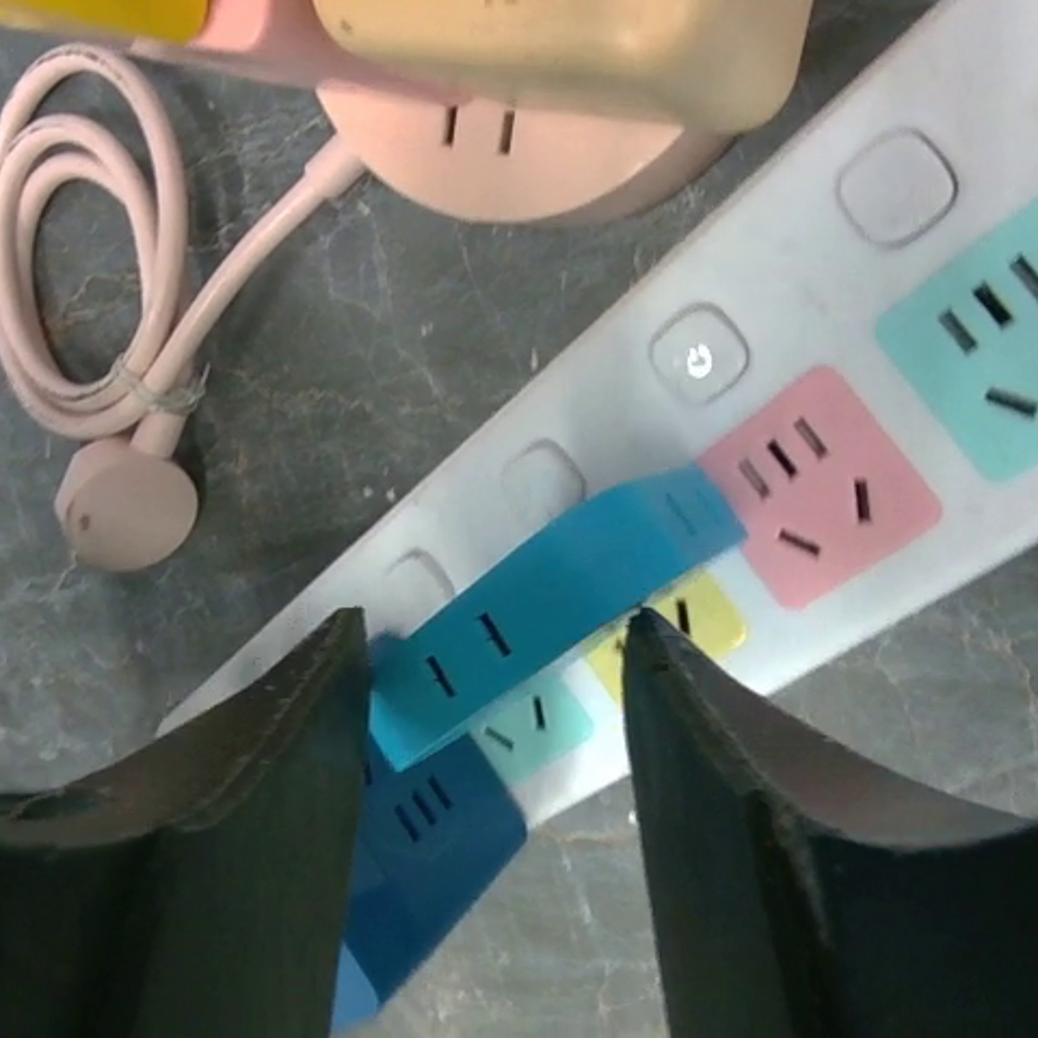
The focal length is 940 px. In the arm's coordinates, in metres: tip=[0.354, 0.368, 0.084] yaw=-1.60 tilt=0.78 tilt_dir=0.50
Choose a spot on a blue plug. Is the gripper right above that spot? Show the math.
Blue plug: pixel (656, 524)
Spot straight below the gripper: (498, 627)
Offset right in the picture ≈ 0.022 m
Offset up in the picture ≈ 0.019 m
Picture right, in the arm's axes = (cos(yaw), sin(yaw)) = (cos(-1.60), sin(-1.60)) = (-0.029, -1.000)
Picture up, in the arm's axes = (-sin(yaw), cos(yaw)) = (1.000, -0.029)
Move = offset right × picture right + offset up × picture up = 0.022 × (-0.029, -1.000) + 0.019 × (1.000, -0.029) = (0.018, -0.023) m
Goal = tip + move = (0.354, 0.368) + (0.018, -0.023) = (0.372, 0.345) m
Distance to move = √(0.018² + (-0.023)²) = 0.029 m
Lined up (within 0.02 m)? 0.029 ≥ 0.02, so no
